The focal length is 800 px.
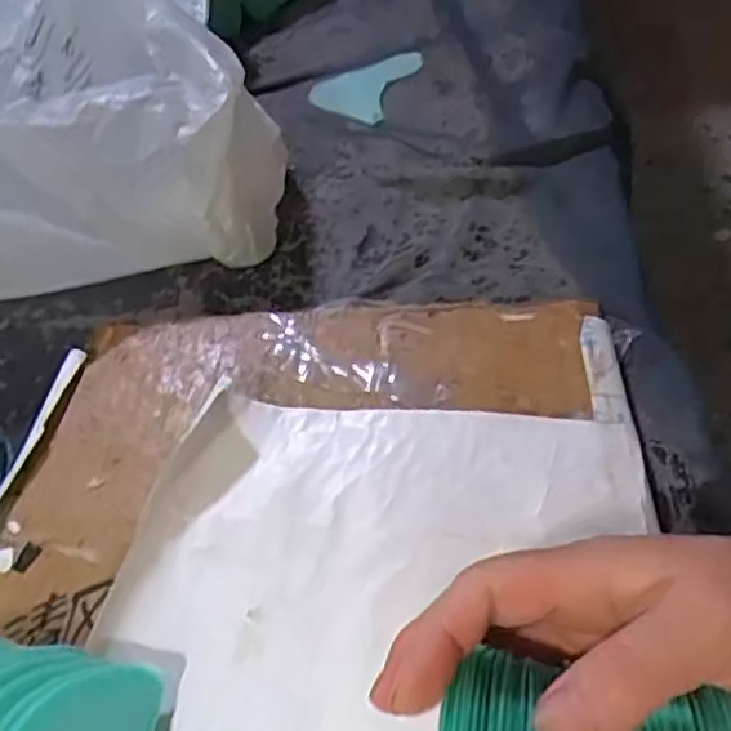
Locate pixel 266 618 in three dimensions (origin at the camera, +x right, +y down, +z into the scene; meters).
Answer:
(-0.041, 0.105, 0.340)

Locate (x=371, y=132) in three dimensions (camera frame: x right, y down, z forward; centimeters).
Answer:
(0.5, -17.5, 59.9)

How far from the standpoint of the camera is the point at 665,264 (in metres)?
1.413

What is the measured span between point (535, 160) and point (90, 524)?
35.9cm

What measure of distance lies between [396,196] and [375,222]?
2.7 cm

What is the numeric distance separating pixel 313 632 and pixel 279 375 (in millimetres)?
143

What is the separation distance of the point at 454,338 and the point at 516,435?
0.073 metres

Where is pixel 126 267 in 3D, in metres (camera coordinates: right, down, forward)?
(-0.135, -0.056, 0.460)

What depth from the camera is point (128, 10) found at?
1.785 ft

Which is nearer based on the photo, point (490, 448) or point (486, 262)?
point (490, 448)

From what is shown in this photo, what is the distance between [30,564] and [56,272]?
163 mm

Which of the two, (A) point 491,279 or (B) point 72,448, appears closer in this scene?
(B) point 72,448

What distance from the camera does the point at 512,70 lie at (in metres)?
0.634

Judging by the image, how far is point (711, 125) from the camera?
1.704m

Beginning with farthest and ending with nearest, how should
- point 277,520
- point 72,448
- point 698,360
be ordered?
point 698,360 > point 72,448 > point 277,520

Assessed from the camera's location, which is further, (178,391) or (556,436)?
(178,391)

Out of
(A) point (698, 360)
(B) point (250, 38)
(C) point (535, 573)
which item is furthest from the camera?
(A) point (698, 360)

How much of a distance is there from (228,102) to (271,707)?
1.083 ft

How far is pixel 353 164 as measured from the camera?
1.875ft

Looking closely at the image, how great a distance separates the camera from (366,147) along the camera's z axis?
585mm

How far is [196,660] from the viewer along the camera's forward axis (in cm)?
33.3

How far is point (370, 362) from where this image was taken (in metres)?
0.426

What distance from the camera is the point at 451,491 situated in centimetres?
36.3
